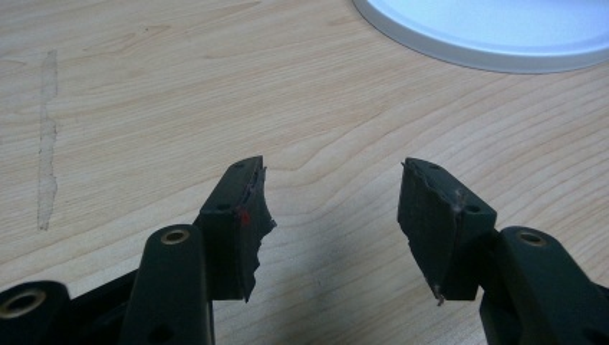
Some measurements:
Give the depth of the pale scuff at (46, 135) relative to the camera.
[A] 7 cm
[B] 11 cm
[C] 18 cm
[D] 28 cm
[C] 18 cm
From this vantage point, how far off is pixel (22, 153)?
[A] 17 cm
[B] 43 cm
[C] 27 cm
[A] 17 cm
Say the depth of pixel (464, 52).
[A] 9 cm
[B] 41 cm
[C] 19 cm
[C] 19 cm
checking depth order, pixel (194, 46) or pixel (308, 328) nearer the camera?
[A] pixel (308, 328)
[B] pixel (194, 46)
[A] pixel (308, 328)
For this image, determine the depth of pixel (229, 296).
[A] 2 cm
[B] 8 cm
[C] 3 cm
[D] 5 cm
[B] 8 cm
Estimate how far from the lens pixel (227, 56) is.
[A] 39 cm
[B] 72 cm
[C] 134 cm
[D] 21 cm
[D] 21 cm
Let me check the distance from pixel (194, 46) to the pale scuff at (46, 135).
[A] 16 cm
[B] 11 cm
[B] 11 cm
